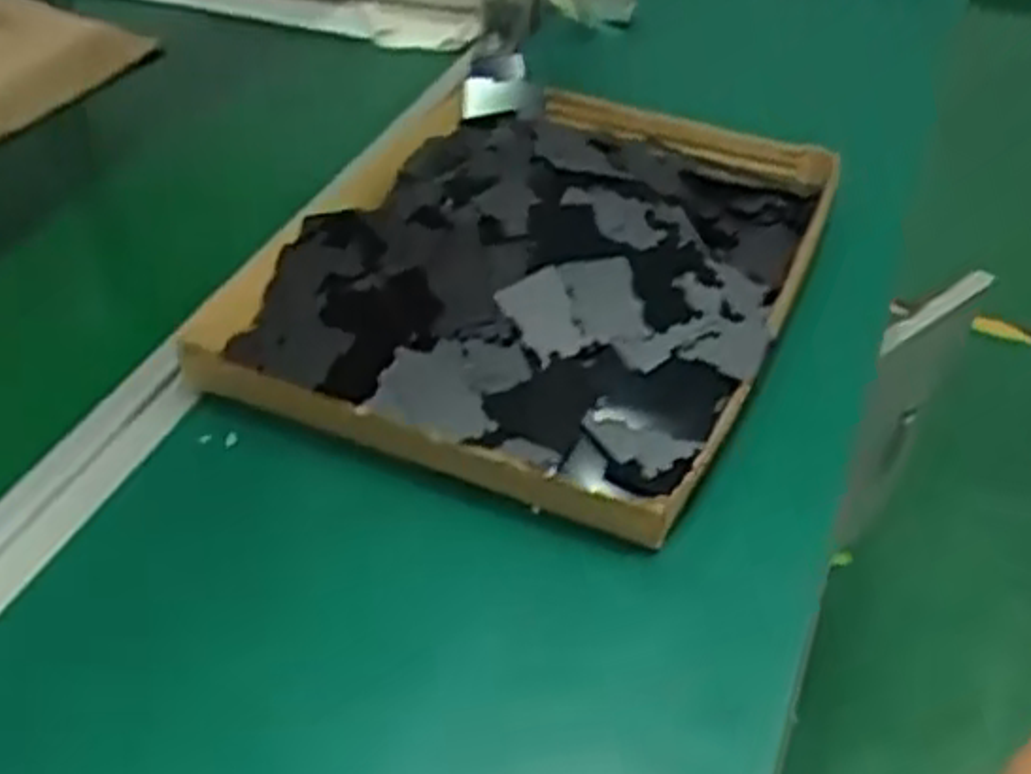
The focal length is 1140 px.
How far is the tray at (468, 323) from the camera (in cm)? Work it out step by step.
Edge pixels: (222, 285), (714, 460)
True size ~ 28.5 cm
Size in pixels = sqrt((714 - 222)**2 + (460 - 285)**2) = 522 px
Distance = focal length * true size / size in pixels = 1140 * 28.5 / 522 = 62.2 cm
